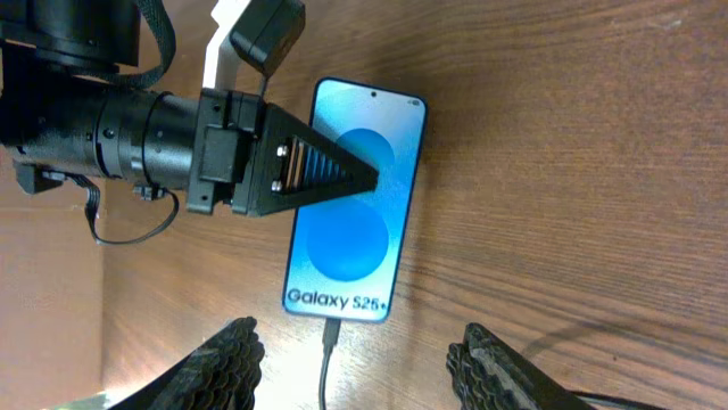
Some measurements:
**Question:** What's the along-axis gap between the gripper tips and the phone @ column 355, row 211? Reply in plain English.
**Answer:** Roughly 14.6 centimetres.

**Question:** Quick check: fingertips to the charger connector @ column 330, row 334, along the approach axis, how far? Reply in plain English.
**Answer:** 12.5 centimetres more.

**Question:** Are the gripper and the phone @ column 355, row 211 aligned to within 2 centimetres?
**Answer:** no

**Question:** Sideways move to line up with the charger connector @ column 330, row 334, please. Reply in plain English.
**Answer:** It comes to 2.2 centimetres left.

